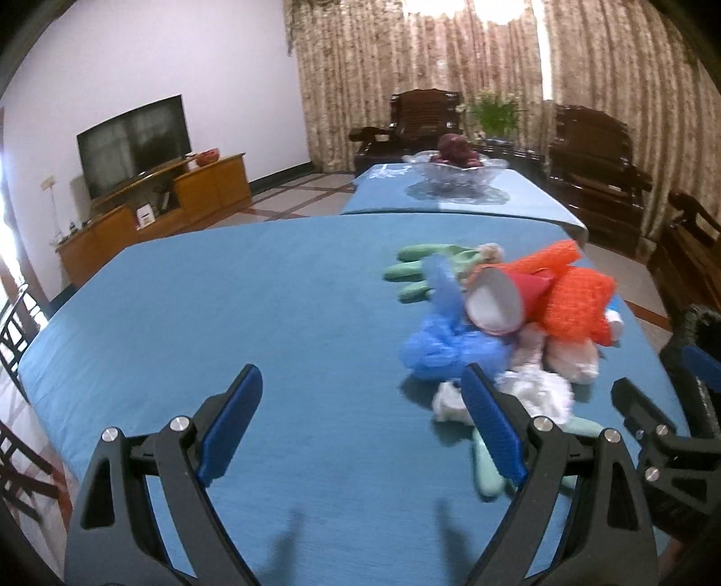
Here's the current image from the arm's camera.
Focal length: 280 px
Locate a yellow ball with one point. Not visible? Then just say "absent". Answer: absent
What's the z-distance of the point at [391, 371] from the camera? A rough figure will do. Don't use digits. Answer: nine inches
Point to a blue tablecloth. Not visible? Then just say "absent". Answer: [225, 316]
